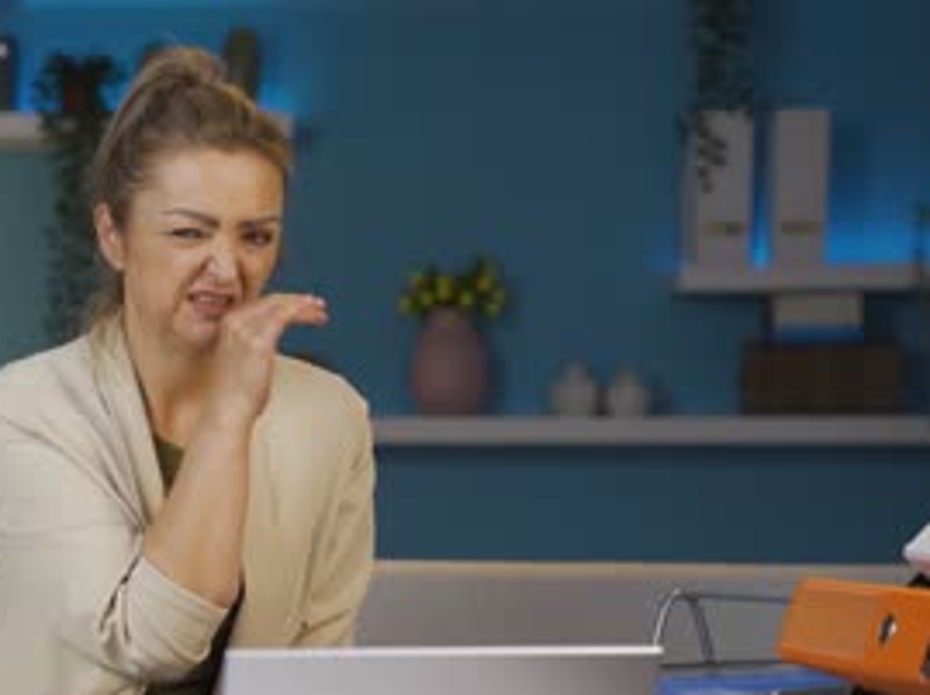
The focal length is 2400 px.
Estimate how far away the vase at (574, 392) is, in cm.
598.8
